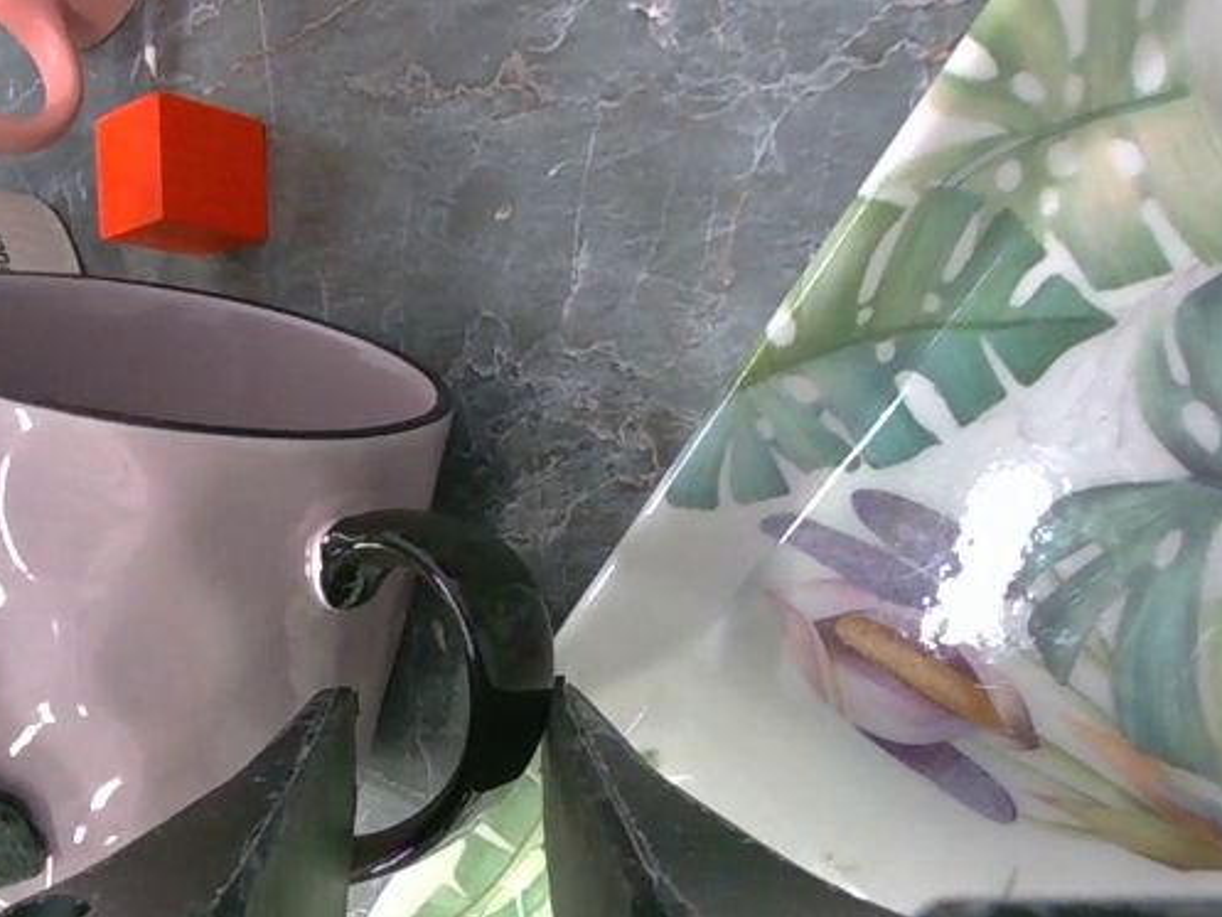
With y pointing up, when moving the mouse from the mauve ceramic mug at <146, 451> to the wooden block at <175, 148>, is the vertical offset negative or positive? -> positive
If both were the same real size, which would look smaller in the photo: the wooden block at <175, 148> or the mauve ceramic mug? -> the wooden block
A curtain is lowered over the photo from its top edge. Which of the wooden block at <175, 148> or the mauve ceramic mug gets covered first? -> the wooden block
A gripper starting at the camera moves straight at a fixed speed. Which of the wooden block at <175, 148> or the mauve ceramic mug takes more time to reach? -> the wooden block
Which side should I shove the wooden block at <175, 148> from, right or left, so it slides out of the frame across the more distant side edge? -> left
